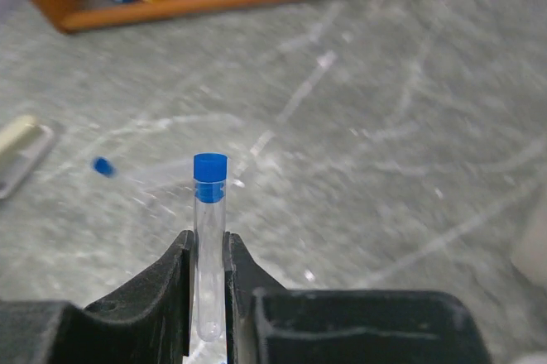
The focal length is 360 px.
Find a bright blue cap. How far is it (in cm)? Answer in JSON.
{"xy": [208, 161], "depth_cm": 13.4}
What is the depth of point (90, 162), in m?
0.420
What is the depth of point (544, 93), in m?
0.310
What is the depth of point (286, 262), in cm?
31.8
